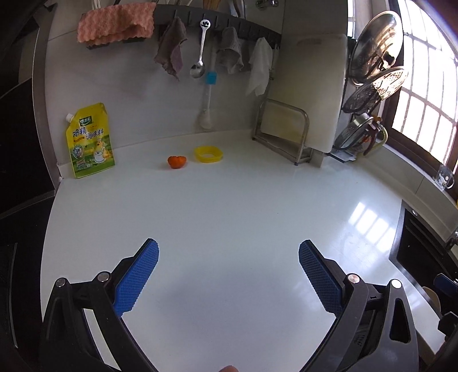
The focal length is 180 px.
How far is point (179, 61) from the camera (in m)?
0.303
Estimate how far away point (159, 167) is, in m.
0.414
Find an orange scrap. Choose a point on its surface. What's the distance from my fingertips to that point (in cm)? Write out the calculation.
Where the fingertips would meet: at (228, 236), depth ≈ 13.1 cm
Orange scrap: at (177, 162), depth ≈ 40.1 cm
Forward = object depth - fingertip depth = 40.1 - 13.1 = 27.0 cm
Right of the fingertips ≈ -12.3 cm
Down from the fingertips ≈ -10.4 cm
Total distance = √(forward² + right² + down²) = √(27.0² + (-12.3)² + (-10.4)²) = 31.4 cm
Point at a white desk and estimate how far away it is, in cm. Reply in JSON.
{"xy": [229, 217], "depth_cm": 30.5}
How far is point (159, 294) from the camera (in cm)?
17.8
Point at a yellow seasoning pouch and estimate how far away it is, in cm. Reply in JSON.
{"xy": [90, 141], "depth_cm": 33.0}
